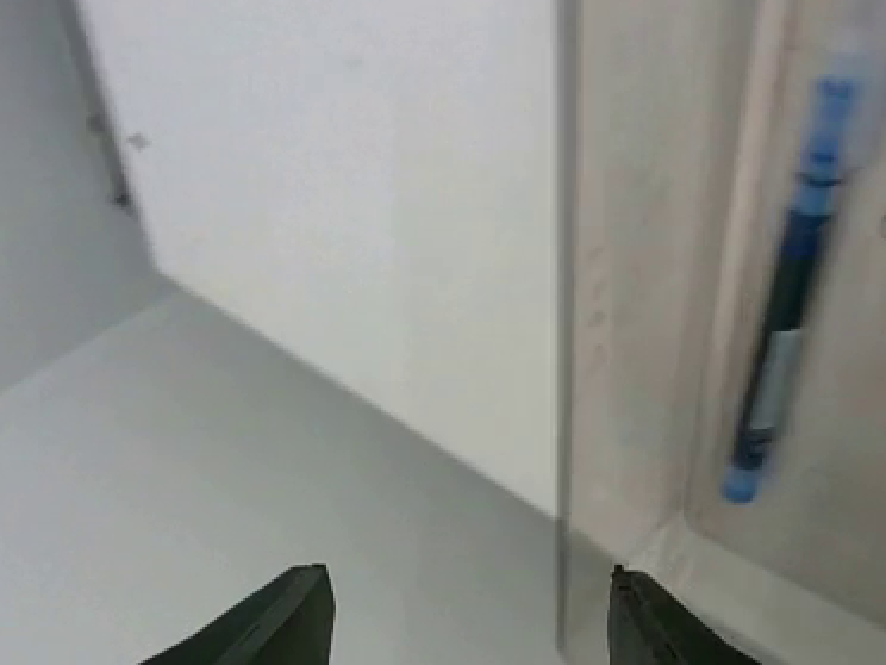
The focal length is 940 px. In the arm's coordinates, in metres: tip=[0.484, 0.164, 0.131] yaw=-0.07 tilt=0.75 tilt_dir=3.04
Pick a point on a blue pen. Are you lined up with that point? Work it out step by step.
Blue pen: pixel (853, 91)
Spot straight below the gripper: (804, 289)
Offset right in the image ≈ -0.002 m
Offset up in the image ≈ 0.043 m
Image right, in the arm's axes = (cos(yaw), sin(yaw)) = (cos(-0.07), sin(-0.07)) = (0.998, -0.070)
Image up, in the arm's axes = (-sin(yaw), cos(yaw)) = (0.070, 0.998)
Move = offset right × image right + offset up × image up = -0.002 × (0.998, -0.070) + 0.043 × (0.070, 0.998) = (0.001, 0.043) m
Target = tip + move = (0.484, 0.164) + (0.001, 0.043) = (0.485, 0.207) m
Distance to move = √(0.001² + 0.043²) = 0.043 m
Lined up (within 0.02 m)? 0.043 ≥ 0.02, so no
